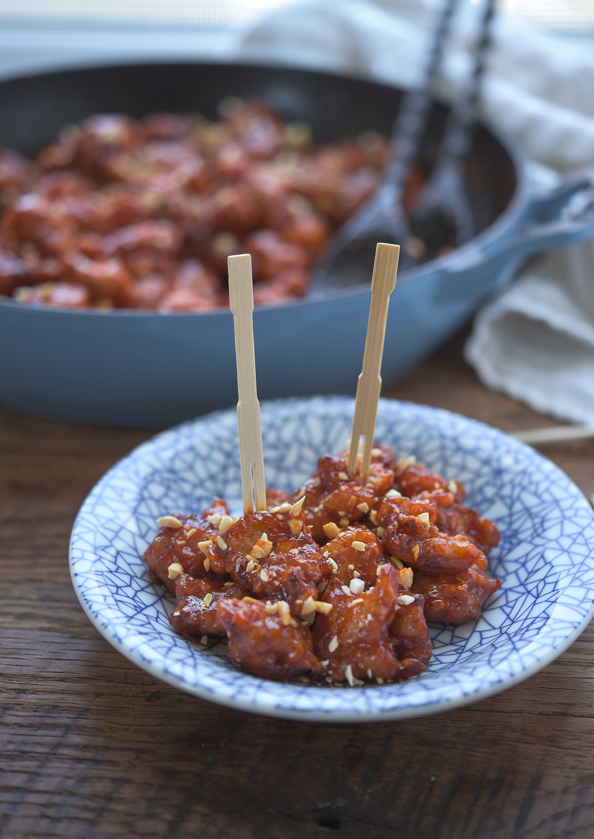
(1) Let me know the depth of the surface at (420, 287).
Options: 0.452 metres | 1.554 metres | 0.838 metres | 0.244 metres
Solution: 0.452 metres
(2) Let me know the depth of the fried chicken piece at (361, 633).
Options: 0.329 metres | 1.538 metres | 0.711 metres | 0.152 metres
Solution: 0.329 metres
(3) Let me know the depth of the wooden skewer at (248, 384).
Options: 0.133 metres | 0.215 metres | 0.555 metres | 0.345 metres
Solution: 0.345 metres
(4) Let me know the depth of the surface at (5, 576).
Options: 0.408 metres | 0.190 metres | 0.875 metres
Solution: 0.408 metres
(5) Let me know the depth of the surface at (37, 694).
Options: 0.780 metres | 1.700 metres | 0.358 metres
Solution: 0.358 metres
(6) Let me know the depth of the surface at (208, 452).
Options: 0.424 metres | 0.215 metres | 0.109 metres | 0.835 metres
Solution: 0.424 metres
